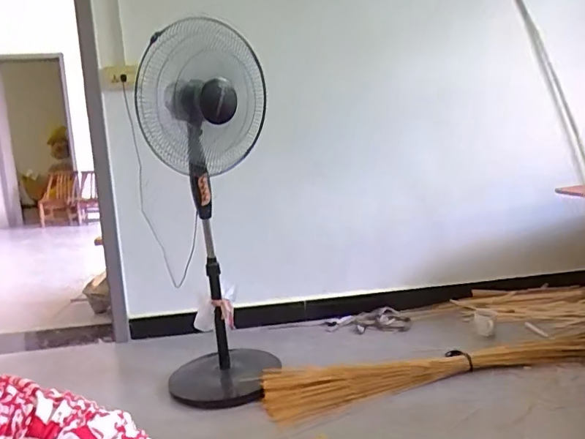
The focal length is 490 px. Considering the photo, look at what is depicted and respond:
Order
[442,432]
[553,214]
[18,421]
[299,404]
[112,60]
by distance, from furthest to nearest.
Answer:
1. [112,60]
2. [553,214]
3. [299,404]
4. [442,432]
5. [18,421]

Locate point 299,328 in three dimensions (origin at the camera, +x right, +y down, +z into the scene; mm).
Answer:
(30, 472, 2097)

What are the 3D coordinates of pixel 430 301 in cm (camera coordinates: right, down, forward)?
(65.3, 39.0, 230.3)

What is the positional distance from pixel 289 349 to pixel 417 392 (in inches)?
26.08

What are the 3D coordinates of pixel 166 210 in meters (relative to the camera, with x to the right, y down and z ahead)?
(-0.488, -0.035, 1.881)

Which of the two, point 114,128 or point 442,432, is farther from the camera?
point 114,128

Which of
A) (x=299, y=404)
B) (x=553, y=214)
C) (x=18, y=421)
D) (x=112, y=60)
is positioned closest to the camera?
(x=18, y=421)

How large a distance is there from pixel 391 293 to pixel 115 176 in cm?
134.8

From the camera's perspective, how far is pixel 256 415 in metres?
1.41

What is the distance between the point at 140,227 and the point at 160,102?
70.4cm

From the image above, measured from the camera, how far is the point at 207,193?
59.73 inches

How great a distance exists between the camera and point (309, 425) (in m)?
1.33

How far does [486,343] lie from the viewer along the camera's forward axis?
1873mm

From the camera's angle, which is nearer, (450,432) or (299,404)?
(450,432)

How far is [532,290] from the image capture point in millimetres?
2177

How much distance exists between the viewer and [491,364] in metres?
1.62

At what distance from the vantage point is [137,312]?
204.0 centimetres

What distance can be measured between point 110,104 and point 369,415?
158.9 cm

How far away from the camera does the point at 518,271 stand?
217.6 cm

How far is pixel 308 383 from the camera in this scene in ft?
4.87

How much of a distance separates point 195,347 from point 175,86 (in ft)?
3.24

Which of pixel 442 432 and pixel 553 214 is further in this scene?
pixel 553 214

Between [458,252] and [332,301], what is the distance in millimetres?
588
